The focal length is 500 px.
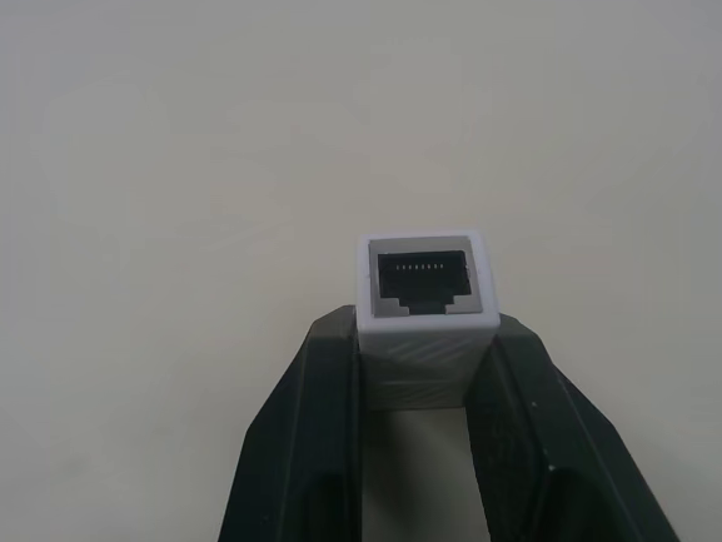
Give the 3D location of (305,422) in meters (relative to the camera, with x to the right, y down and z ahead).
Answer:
(-0.007, 0.019, 0.063)

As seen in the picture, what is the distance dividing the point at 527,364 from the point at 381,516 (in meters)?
0.037

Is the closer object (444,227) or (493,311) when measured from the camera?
(493,311)

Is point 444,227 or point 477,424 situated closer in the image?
point 477,424

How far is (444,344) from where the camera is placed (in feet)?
0.252

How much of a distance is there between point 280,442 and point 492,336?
0.035m

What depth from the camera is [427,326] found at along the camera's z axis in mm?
74

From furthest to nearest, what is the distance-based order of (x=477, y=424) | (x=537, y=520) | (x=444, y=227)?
(x=444, y=227) > (x=477, y=424) > (x=537, y=520)

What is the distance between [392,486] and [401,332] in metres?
0.031

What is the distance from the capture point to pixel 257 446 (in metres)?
0.062

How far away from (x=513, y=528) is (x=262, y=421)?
0.120ft

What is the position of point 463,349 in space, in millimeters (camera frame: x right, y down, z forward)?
(16, 13, 78)

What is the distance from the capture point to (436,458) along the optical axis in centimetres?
8.8

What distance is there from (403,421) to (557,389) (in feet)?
0.110

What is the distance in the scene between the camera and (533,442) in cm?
6.0

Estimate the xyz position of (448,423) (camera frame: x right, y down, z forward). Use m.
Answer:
(0.016, 0.028, 0.091)

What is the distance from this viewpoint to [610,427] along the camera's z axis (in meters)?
0.062

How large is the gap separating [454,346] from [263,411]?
31 millimetres

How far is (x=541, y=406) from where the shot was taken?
2.49 inches

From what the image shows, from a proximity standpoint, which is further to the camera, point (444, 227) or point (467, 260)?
point (444, 227)

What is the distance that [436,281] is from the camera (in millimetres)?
78

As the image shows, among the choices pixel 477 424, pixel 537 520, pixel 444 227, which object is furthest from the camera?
pixel 444 227

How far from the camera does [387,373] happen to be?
0.274 ft
